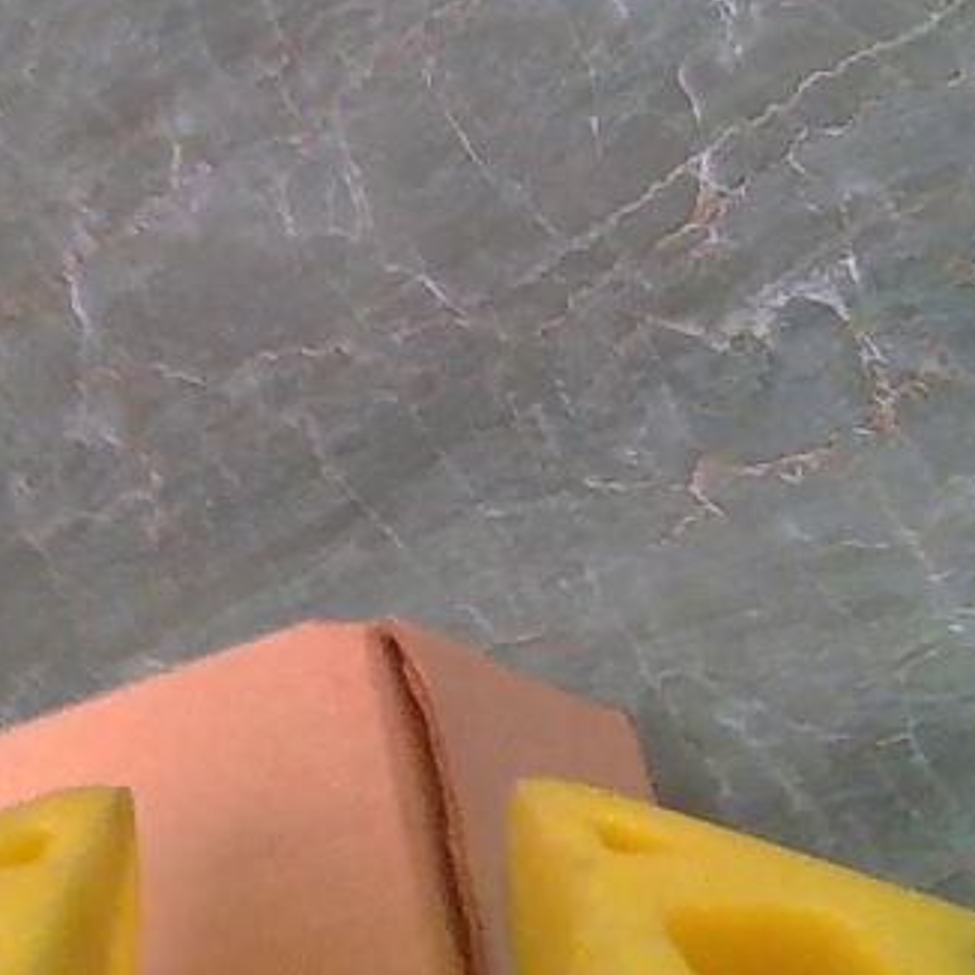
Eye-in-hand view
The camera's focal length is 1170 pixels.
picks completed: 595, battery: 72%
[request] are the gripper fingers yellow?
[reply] yes, they're both yellow.
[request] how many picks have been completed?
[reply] 595 picks
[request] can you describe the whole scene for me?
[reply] the view looks down at a grey-green stone-like surface with white and rusty veins running across it. at the bottom, a salmon-coloured cardboard box sits between two yellow gripper fingers. the rest of the surface looks clear.
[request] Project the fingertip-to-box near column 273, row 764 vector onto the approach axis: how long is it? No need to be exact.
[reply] 1 cm
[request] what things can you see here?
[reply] an orange-pink cardboard box, two yellow gripper fingers and a grey-green veined stone surface.
